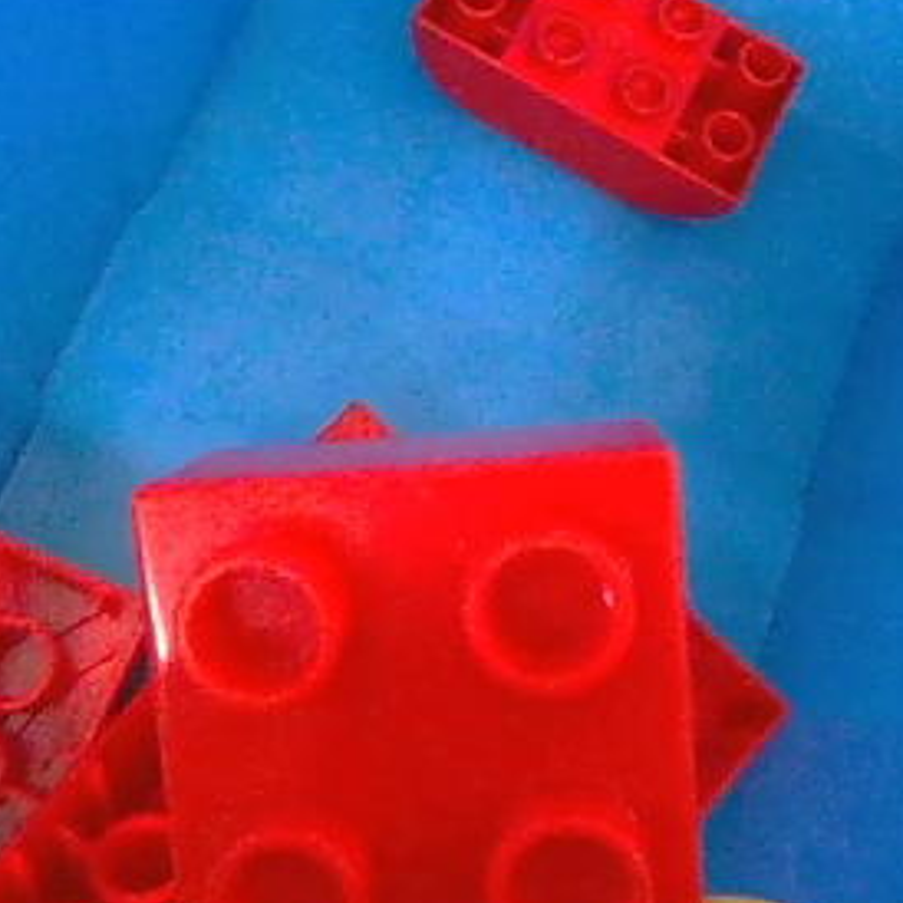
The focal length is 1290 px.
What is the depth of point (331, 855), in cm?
7.5
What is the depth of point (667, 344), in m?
0.231
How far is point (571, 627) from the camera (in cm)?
7.5
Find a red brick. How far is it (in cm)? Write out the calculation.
Location: (443, 812)
Edges: (177, 884), (699, 843)
Span in the image = √((699 − 177)² + (884 − 843)²) = 524 px
Actual span ≈ 3.1 cm
Distance = focal length × actual span / span in the image = 1290 × 3.1 / 524 = 7.6 cm
